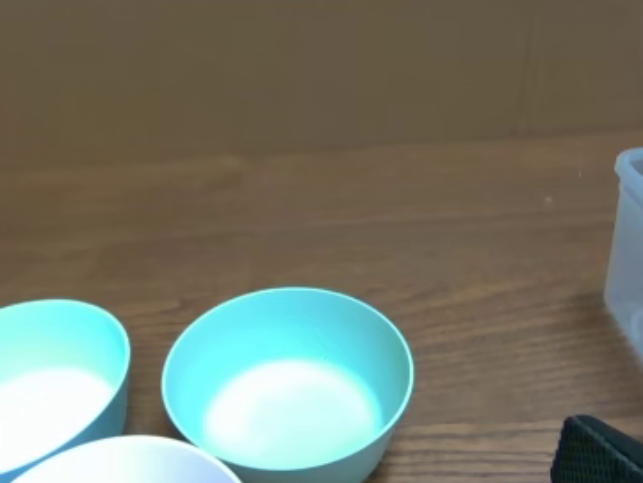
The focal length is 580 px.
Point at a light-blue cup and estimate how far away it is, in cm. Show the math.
Pixel: (287, 369)
Endpoints: (212, 311), (379, 461)
Size in the image = √((379 − 212)² + (461 − 311)²) = 224 px
Physical size ≈ 11.6 cm
Distance = focal length × physical size ÷ size in the image = 580 × 11.6 ÷ 224 = 30.0 cm
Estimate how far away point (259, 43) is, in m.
0.555
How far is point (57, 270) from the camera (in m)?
0.451
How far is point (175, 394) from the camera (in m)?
0.279
